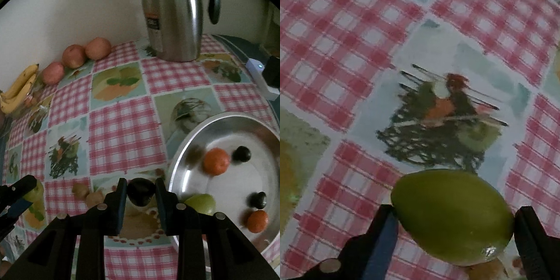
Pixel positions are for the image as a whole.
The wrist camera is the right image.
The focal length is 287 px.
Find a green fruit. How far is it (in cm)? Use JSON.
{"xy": [452, 216], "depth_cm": 10.0}
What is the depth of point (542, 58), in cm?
26.2
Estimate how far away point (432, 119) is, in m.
0.206
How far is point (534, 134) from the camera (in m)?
0.241
